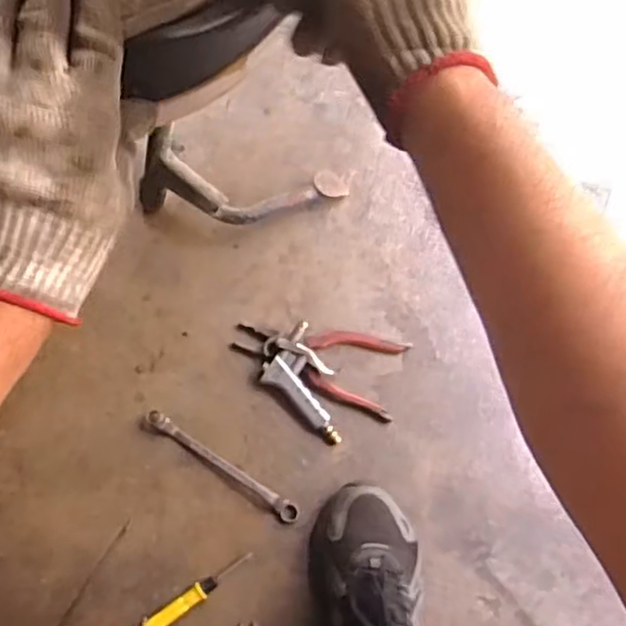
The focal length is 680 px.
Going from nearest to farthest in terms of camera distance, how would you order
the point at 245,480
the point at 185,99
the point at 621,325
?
the point at 621,325, the point at 185,99, the point at 245,480

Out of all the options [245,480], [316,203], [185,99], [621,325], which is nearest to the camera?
[621,325]

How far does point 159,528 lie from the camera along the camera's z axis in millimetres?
707

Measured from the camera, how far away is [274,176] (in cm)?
83.8

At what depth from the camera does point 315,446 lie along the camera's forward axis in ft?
2.453

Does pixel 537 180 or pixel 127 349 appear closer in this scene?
pixel 537 180

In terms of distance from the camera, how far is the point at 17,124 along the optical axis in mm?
284

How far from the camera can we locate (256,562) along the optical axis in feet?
2.319

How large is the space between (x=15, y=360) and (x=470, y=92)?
22.3 cm

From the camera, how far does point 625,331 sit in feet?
0.831

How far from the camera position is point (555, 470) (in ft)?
0.961

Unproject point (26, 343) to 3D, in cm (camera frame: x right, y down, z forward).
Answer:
(-13.1, 1.5, 30.1)

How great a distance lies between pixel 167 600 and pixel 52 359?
295 millimetres

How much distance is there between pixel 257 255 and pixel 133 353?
18.3cm

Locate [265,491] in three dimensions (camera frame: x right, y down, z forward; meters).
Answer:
(-0.052, 0.195, 0.722)

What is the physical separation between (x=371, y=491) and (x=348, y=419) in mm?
87

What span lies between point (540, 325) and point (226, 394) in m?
0.523

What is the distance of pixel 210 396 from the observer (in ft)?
2.463

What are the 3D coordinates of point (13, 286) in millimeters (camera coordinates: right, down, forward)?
(-135, -11, 297)

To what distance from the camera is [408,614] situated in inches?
25.22

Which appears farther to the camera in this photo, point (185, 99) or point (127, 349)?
point (127, 349)

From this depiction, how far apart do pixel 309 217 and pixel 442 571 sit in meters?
0.432

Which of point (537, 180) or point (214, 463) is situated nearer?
point (537, 180)
